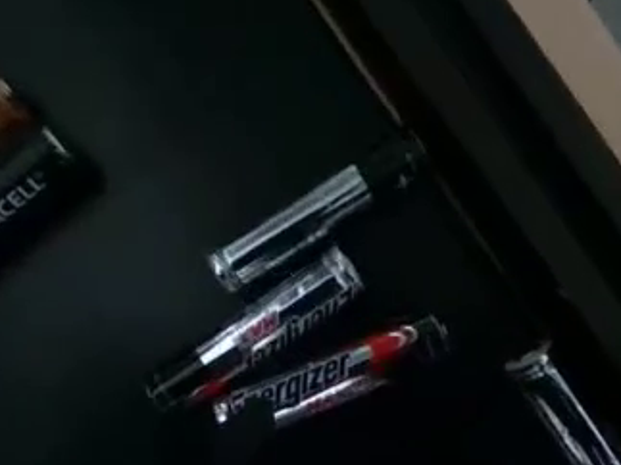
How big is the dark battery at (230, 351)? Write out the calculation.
True span ≈ 4.5 cm
Endpoints: (156, 403), (354, 267)
Span in the image = √((354 - 156)² + (403 - 267)²) = 240 px
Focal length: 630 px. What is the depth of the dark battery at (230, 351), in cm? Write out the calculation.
Depth = focal length × true span / span in the image = 630 × 4.5 / 240 = 11.8 cm
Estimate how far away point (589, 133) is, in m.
0.102
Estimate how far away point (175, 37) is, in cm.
12.1
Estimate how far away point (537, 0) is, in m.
0.108
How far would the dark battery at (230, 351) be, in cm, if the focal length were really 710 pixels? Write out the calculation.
Depth = focal length × true span / span in the image = 710 × 4.5 / 240 = 13.3 cm
